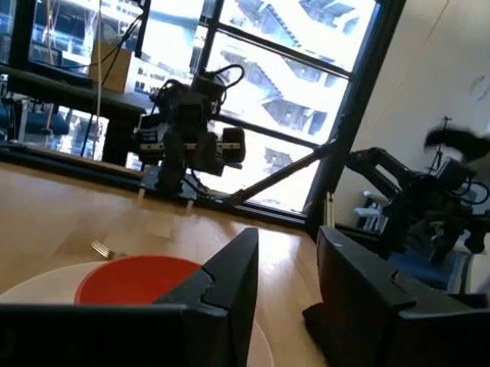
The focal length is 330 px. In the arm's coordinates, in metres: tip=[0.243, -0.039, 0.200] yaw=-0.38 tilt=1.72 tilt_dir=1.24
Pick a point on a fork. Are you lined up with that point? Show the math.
Fork: at (103, 250)
Going straight down, the gripper lands: below the image
Offset right in the image: about -0.181 m
Offset up in the image: about 0.340 m
Image right, in the arm's axes = (cos(yaw), sin(yaw)) = (cos(-0.38), sin(-0.38)) = (0.929, -0.371)
Image up, in the arm's axes = (-sin(yaw), cos(yaw)) = (0.371, 0.929)
Move = offset right * image right + offset up * image up = -0.181 * (0.929, -0.371) + 0.340 * (0.371, 0.929) = (-0.042, 0.383) m
Goal = tip + move = (0.243, -0.039) + (-0.042, 0.383) = (0.201, 0.344) m
Distance to move = sqrt((-0.042)^2 + 0.383^2) = 0.385 m
Lined up (within 0.02 m)? 0.385 >= 0.02, so no
